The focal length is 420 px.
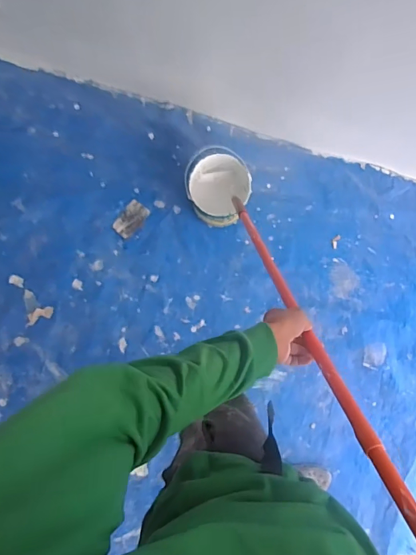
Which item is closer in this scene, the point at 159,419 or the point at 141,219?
the point at 159,419

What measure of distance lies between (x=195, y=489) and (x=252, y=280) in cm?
93.8

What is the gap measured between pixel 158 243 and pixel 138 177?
0.678 ft

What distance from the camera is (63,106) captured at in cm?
137.9

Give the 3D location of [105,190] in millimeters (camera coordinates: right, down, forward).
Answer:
(-301, -259, 1375)

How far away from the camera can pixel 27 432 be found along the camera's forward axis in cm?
24.7

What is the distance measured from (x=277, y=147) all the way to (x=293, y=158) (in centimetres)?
5.9

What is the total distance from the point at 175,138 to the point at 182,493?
112.5 centimetres

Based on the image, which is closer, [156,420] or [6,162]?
[156,420]

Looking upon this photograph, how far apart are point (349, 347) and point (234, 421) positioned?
782 millimetres

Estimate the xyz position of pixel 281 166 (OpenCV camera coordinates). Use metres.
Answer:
(0.246, -0.348, 1.353)

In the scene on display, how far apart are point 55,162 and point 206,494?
118.3 cm

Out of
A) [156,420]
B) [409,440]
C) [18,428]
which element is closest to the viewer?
[18,428]

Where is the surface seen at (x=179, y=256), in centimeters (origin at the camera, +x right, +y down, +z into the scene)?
(-8.0, -5.8, 136.3)

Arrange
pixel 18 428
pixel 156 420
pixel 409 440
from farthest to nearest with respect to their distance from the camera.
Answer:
1. pixel 409 440
2. pixel 156 420
3. pixel 18 428

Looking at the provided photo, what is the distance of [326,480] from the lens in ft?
4.134

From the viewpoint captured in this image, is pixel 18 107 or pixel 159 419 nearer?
pixel 159 419

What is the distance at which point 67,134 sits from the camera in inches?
54.54

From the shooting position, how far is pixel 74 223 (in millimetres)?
1378

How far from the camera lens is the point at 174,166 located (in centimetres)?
136.0

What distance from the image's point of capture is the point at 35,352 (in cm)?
134.5

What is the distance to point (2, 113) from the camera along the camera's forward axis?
1.361 meters

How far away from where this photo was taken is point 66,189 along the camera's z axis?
54.50 inches
